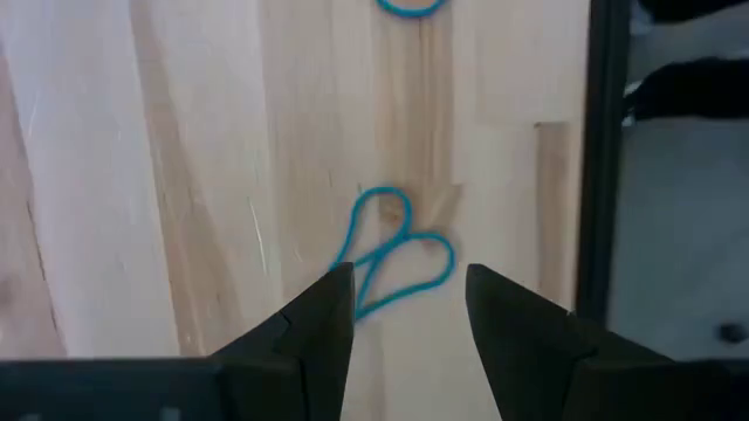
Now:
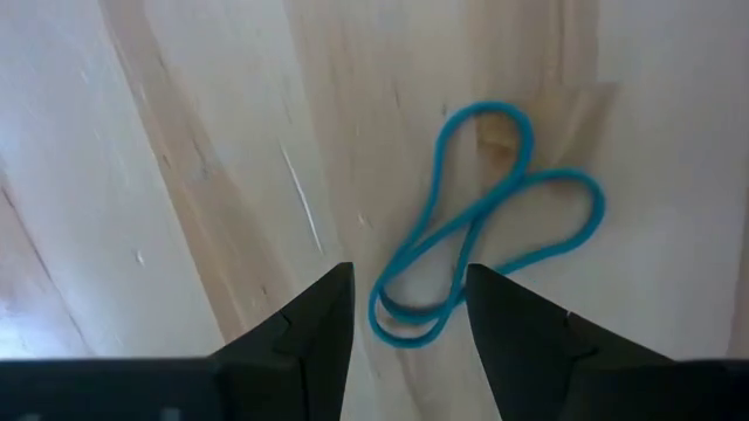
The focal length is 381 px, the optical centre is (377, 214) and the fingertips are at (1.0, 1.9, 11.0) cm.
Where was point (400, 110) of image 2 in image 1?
[332, 184]
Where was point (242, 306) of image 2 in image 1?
[198, 314]
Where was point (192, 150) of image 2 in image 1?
[185, 192]
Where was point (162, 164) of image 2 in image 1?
[160, 200]
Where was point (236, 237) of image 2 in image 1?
[205, 261]
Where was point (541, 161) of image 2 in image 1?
[417, 226]
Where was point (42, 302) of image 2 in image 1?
[31, 294]
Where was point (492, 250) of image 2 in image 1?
[384, 283]
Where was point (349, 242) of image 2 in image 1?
[287, 271]
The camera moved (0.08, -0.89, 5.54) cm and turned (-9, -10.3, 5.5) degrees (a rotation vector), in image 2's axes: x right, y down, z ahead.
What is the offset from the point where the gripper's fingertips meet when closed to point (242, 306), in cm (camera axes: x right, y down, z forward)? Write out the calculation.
Match in image 1: (198, 314)
Lens distortion: small
Without the rotation = (198, 314) rotated by (9, 10.3, -5.5) degrees = (286, 260)
Shift in y = 260 − 306 = -46 px
Pixels from centre = 260 − 214 = 46 px
Depth = (focal length × move down − pixels from centre × move ahead) ÷ shift = (381 × (-0.89) − 46 × 5.54) ÷ (-46) = (-339.09 − 254.84) ÷ (-46) = -593.93 ÷ (-46) = 12.9 cm
Right of the camera = (x − centre x) × depth ÷ focal length = (242 − 377) × 12.9 ÷ 381 = -4.6 cm
Down from the camera = (y − centre y) × depth ÷ focal length = (306 − 214) × 12.9 ÷ 381 = 3.1 cm
From the fingertips = (right, down, depth) − fingertips = (-4.6, 3.1, 12.9) − (1.0, 1.9, 11.0) = (-5.6, 1.2, 1.9) cm
If I closed now, would that point be between the fingertips? no
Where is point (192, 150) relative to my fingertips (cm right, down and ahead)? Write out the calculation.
Match in image 1: (185, 192)
Lens distortion: small
Without the rotation = (185, 192) rotated by (9, 10.3, -5.5) degrees = (258, 149)
Shift in x = 258 − 192 = 66 px
Pixels from centre = 258 − 377 = -119 px
Depth = (focal length × move right − pixels from centre × move ahead) ÷ shift = (381 × 0.08 − (-119) × 5.54) ÷ 66 = (30.48 − (-659.26)) ÷ 66 = 689.74 ÷ 66 = 10.5 cm
Right of the camera = (x − centre x) × depth ÷ focal length = (192 − 377) × 10.5 ÷ 381 = -5.1 cm
Down from the camera = (y − centre y) × depth ÷ focal length = (150 − 214) × 10.5 ÷ 381 = -1.8 cm
From the fingertips = (right, down, depth) − fingertips = (-5.1, -1.8, 10.5) − (1.0, 1.9, 11.0) = (-6.1, -3.7, -0.5) cm
If I closed now, would that point be between the fingertips? no
